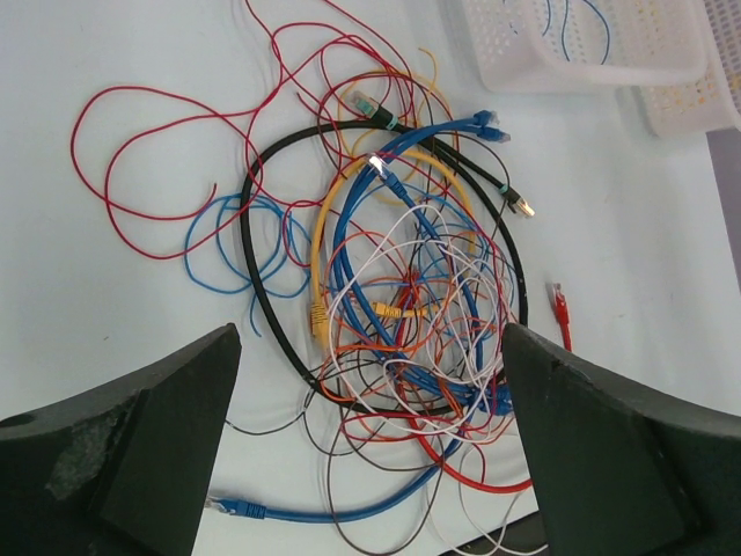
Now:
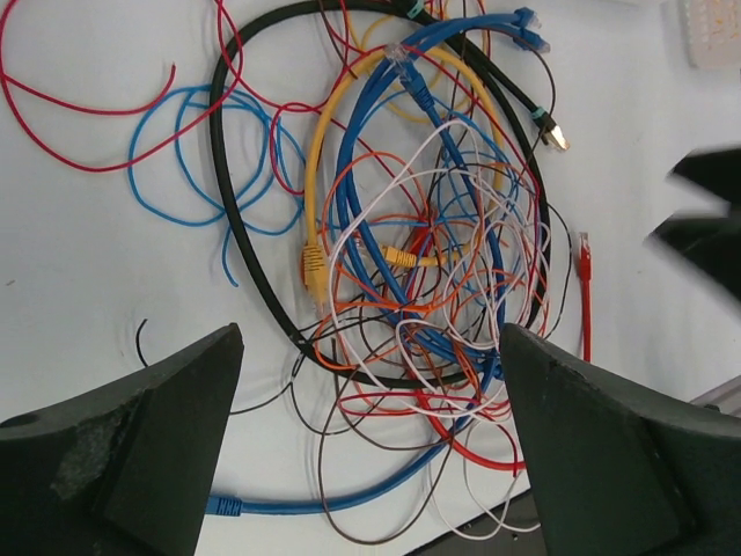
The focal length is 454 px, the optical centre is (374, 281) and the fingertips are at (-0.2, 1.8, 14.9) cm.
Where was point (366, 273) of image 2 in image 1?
[360, 325]
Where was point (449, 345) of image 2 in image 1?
[436, 382]
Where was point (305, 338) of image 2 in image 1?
[314, 377]
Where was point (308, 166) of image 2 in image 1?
[313, 244]
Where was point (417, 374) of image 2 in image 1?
[406, 406]
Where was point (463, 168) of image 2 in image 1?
[437, 238]
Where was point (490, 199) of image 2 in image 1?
[460, 262]
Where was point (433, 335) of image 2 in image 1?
[421, 374]
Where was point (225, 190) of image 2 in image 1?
[251, 267]
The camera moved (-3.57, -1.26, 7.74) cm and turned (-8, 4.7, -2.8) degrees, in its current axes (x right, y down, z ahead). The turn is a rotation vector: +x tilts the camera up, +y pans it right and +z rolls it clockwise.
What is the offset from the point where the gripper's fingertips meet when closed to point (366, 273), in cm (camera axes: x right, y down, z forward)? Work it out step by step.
Same point in image 1: (360, 325)
Lens distortion: small
Corrected for the turn = (360, 325) rotated by (8, -4.7, 2.8) degrees = (322, 260)
Parallax in x = 322 - 366 = -44 px
Pixels from centre = 322 - 374 = -52 px
Depth = (focal length · move right - pixels from centre · move ahead) / parallax = (454 · (-3.57) - (-52) · 7.74) / (-44) = (-1620.78 - (-402.48)) / (-44) = -1218.3 / (-44) = 27.7 cm
Right of the camera = (x - centre x) · depth / focal length = (366 - 374) · 27.7 / 454 = -0.5 cm
Down from the camera = (y - centre y) · depth / focal length = (273 - 281) · 27.7 / 454 = -0.5 cm
Offset = (right, down, depth) - fingertips = (-0.5, -0.5, 27.7) - (-0.2, 1.8, 14.9) = (-0.3, -2.3, 12.8) cm
Between the fingers? no
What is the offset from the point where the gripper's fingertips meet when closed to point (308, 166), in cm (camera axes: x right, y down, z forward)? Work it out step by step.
Same point in image 1: (313, 244)
Lens distortion: small
Corrected for the turn = (313, 244) rotated by (8, -4.7, 2.8) degrees = (276, 174)
Parallax in x = 276 - 308 = -32 px
Pixels from centre = 276 - 374 = -98 px
Depth = (focal length · move right - pixels from centre · move ahead) / parallax = (454 · (-3.57) - (-98) · 7.74) / (-32) = (-1620.78 - (-758.52)) / (-32) = -862.26 / (-32) = 26.9 cm
Right of the camera = (x - centre x) · depth / focal length = (308 - 374) · 26.9 / 454 = -3.9 cm
Down from the camera = (y - centre y) · depth / focal length = (166 - 281) · 26.9 / 454 = -6.8 cm
Offset = (right, down, depth) - fingertips = (-3.9, -6.8, 26.9) - (-0.2, 1.8, 14.9) = (-3.7, -8.6, 12.0) cm
Between the fingers? no
